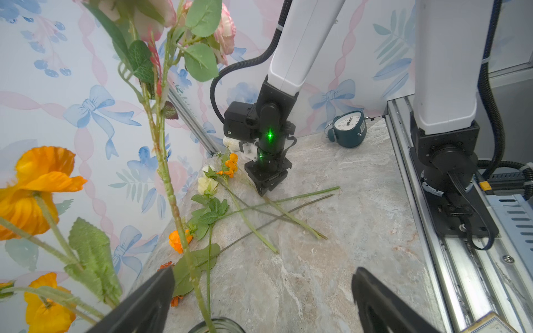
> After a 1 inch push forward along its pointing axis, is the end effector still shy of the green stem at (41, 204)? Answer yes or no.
Yes.
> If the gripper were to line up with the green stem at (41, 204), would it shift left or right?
left
